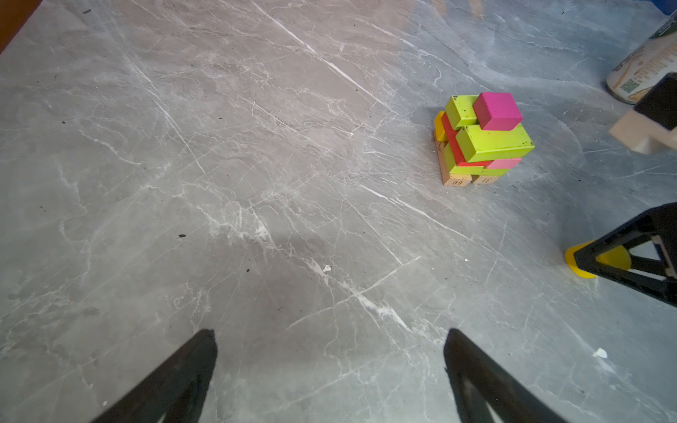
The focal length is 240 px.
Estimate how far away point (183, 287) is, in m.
0.20
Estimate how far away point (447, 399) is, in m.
0.18
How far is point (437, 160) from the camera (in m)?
0.28
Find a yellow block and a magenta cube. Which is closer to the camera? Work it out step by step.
Yellow block: at (459, 109), depth ≈ 23.2 cm
Magenta cube: at (499, 116), depth ≈ 21.0 cm
Depths: 21.0 < 23.2
Answer: magenta cube
